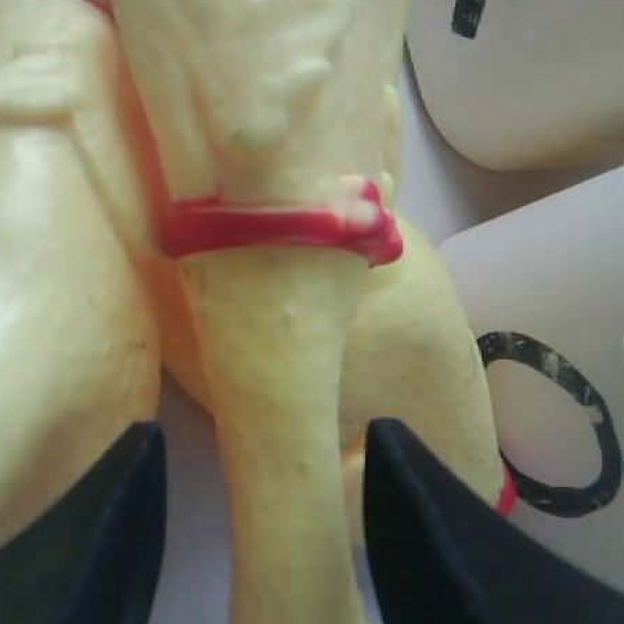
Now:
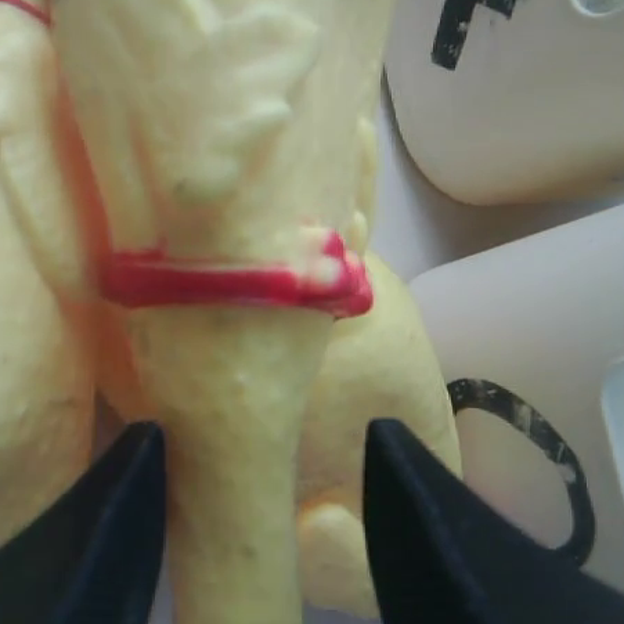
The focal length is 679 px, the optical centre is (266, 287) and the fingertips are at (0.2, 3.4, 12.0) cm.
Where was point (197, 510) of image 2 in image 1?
[255, 435]
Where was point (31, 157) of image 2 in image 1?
[101, 128]
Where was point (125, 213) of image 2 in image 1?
[185, 165]
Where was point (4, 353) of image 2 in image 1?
[90, 296]
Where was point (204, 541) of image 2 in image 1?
[262, 462]
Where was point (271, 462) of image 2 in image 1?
[319, 387]
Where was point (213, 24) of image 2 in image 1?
out of view
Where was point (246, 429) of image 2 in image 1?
[297, 357]
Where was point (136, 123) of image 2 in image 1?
[194, 81]
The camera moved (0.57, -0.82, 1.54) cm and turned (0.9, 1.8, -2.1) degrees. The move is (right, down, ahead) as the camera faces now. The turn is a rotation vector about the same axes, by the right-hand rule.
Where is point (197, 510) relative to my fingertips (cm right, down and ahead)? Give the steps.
Same point in image 1: (255, 435)
Lens distortion: small
With the camera's turn undone = (255, 435) rotated by (-0.9, -1.8, 2.1) degrees = (228, 445)
Shift in y = 445 - 510 = -65 px
Pixels from centre = 445 - 287 = 158 px
Depth = (focal length * move down - pixels from centre * move ahead) / shift = (679 * (-0.82) - 158 * 1.54) / (-65) = (-556.78 - 243.32) / (-65) = -800.1 / (-65) = 12.3 cm
Right of the camera = (x - centre x) * depth / focal length = (197 - 266) * 12.3 / 679 = -1.2 cm
Down from the camera = (y - centre y) * depth / focal length = (510 - 287) * 12.3 / 679 = 4.0 cm
From the fingertips = (right, down, depth) - fingertips = (-1.2, 4.0, 12.3) - (0.2, 3.4, 12.0) = (-1.4, 0.6, 0.3) cm
Between the fingers? yes
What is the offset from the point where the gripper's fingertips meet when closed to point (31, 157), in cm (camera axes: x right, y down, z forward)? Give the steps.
Same point in image 1: (101, 128)
Lens distortion: small
With the camera's turn undone = (101, 128) rotated by (-0.9, -1.8, 2.1) degrees = (85, 132)
Shift in x = 85 - 31 = 54 px
Pixels from centre = 85 - 266 = -181 px
Depth = (focal length * move right - pixels from centre * move ahead) / shift = (679 * 0.57 - (-181) * 1.54) / 54 = (387.03 - (-278.74)) / 54 = 665.77 / 54 = 12.3 cm
Right of the camera = (x - centre x) * depth / focal length = (31 - 266) * 12.3 / 679 = -4.3 cm
Down from the camera = (y - centre y) * depth / focal length = (157 - 287) * 12.3 / 679 = -2.4 cm
From the fingertips = (right, down, depth) - fingertips = (-4.3, -2.4, 12.3) - (0.2, 3.4, 12.0) = (-4.5, -5.8, 0.3) cm
Between the fingers? no
